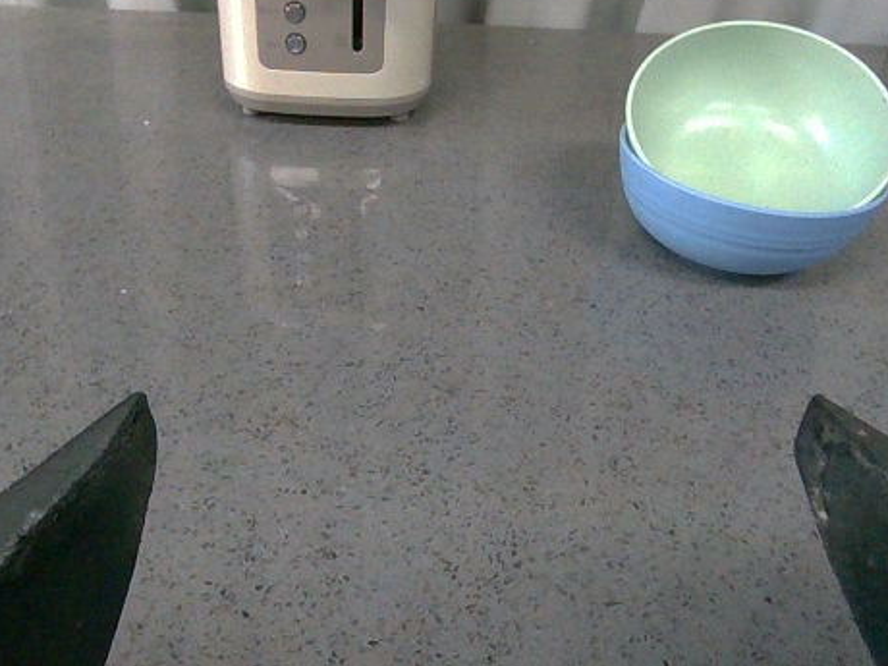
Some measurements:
Are the jaws nearer the blue bowl @ [721, 234] or the green bowl @ [755, 112]? Reply in plain English.
My pick is the blue bowl.
